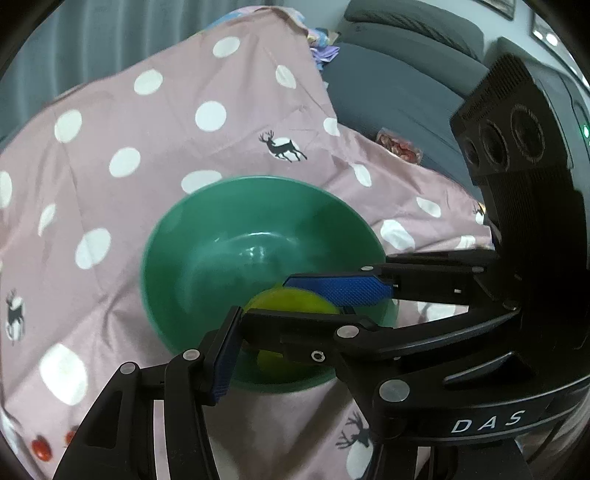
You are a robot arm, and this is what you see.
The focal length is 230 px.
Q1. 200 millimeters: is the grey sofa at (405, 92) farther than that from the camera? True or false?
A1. true

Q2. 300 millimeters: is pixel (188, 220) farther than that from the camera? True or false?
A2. false

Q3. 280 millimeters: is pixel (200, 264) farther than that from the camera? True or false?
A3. false

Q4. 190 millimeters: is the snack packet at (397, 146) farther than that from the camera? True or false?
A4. true

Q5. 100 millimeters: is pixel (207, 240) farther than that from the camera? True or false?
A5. true

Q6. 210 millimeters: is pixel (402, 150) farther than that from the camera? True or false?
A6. true

